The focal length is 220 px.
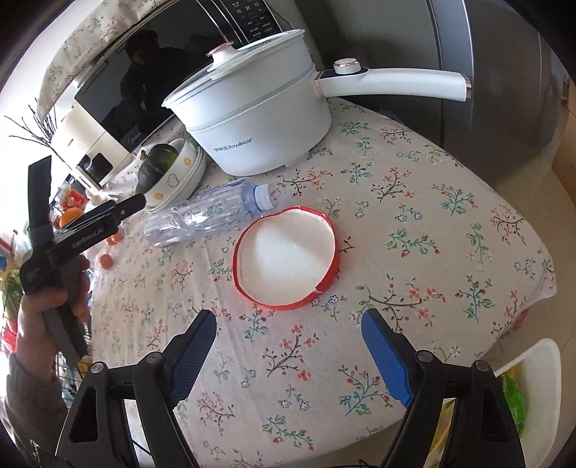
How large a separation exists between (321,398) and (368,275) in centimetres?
12.1

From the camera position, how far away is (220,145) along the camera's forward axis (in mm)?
265

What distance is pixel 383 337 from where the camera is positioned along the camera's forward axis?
0.087 meters

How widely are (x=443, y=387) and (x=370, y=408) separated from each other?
12.2 centimetres

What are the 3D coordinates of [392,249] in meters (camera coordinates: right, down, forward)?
(0.100, -0.004, 0.199)

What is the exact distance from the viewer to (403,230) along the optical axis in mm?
202

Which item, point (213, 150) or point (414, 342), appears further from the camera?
point (213, 150)

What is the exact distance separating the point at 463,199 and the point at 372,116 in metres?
0.212

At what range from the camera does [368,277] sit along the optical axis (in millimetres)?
197

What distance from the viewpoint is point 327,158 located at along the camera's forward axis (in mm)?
291

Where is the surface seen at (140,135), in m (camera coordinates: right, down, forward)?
(-0.344, -0.272, 0.374)

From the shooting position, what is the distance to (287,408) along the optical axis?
167 millimetres

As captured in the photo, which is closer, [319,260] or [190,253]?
[319,260]

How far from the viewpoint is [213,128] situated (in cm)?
23.6

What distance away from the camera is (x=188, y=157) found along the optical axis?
34.3 cm

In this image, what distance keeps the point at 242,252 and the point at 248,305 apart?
61 millimetres

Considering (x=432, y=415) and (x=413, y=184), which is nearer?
(x=432, y=415)

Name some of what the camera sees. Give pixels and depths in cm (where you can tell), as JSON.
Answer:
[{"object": "white electric pot", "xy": [259, 119], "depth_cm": 22.9}, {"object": "crushed clear plastic bottle", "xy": [208, 215]}, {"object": "white bin", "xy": [532, 388]}, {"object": "long handle", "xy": [392, 79], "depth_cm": 18.5}]
